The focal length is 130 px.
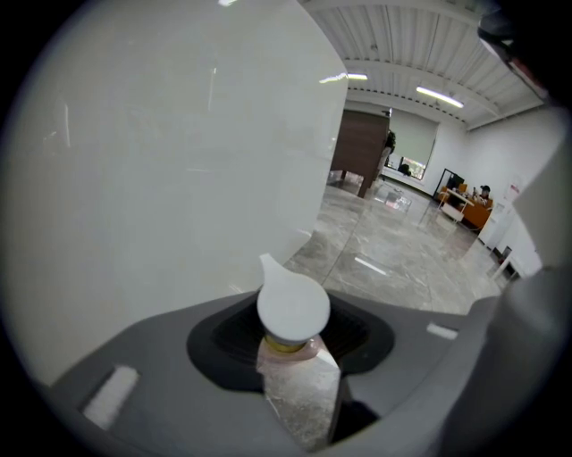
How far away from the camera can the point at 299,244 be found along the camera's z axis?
1.534 feet

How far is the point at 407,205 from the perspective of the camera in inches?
53.28

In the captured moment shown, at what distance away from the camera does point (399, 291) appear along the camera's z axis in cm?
35.8

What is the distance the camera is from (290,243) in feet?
1.314

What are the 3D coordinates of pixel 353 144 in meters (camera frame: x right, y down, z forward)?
(0.569, -0.732, 1.009)

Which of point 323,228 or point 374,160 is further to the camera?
point 374,160

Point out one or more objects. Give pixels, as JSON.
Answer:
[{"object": "bathtub", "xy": [162, 179]}]

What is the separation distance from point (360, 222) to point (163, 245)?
82.8 centimetres

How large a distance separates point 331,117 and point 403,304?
581mm

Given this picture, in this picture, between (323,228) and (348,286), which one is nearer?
(348,286)

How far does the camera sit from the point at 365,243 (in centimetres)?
56.4

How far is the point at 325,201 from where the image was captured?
924mm

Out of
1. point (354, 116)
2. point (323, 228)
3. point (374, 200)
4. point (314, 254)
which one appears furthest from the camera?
point (374, 200)

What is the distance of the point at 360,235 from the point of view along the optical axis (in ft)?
2.027

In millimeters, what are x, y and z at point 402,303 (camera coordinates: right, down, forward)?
(364, 243, 321)

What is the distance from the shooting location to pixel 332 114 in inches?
10.63

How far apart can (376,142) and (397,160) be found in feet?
14.644

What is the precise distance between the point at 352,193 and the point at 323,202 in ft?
1.775
